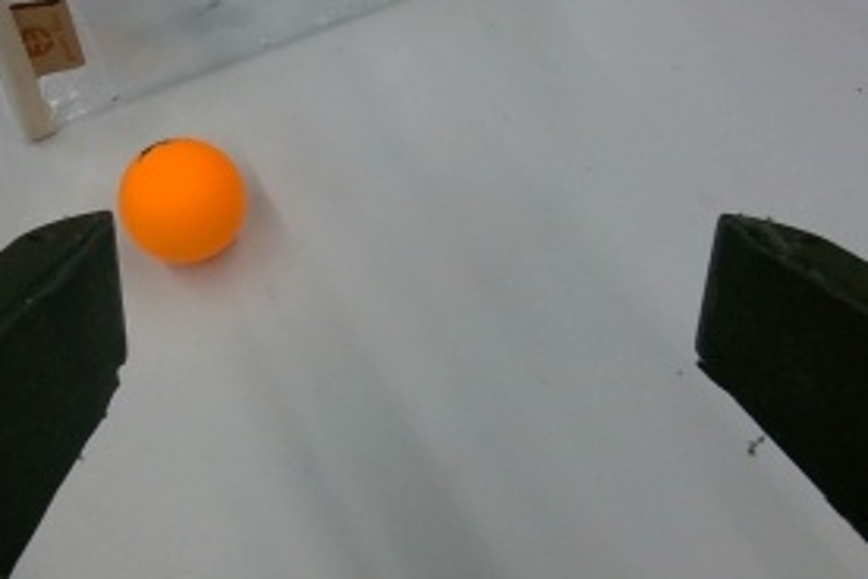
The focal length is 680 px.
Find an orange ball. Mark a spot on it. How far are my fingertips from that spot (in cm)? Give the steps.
Where the fingertips would meet: pixel (407, 256), depth: about 11.2 cm
Orange ball: pixel (180, 202), depth: about 20.3 cm
Ahead = object depth - fingertip depth = 20.3 - 11.2 = 9.1 cm
Right of the fingertips: about -6.0 cm
Down from the fingertips: about -0.9 cm
Total distance = sqrt(ahead^2 + right^2 + down^2) = sqrt(9.1^2 + (-6.0)^2 + (-0.9)^2) = 10.9 cm
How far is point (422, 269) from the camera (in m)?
0.231
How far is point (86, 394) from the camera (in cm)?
8.1
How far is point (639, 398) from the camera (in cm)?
20.9
